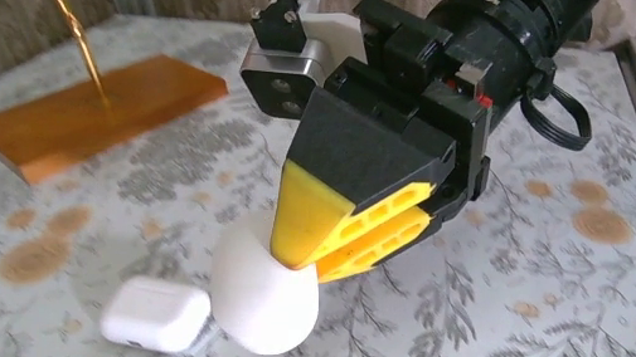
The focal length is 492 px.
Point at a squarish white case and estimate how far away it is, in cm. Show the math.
Location: (154, 316)
Opposite edges: (108, 304), (204, 324)
Size in the image = sqrt((204 - 108)**2 + (324 - 304)**2) = 98 px
True size ~ 5.6 cm
Distance = focal length * true size / size in the image = 492 * 5.6 / 98 = 28.1 cm
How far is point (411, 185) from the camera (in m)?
0.183
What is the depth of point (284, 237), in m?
0.191
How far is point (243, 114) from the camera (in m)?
0.489
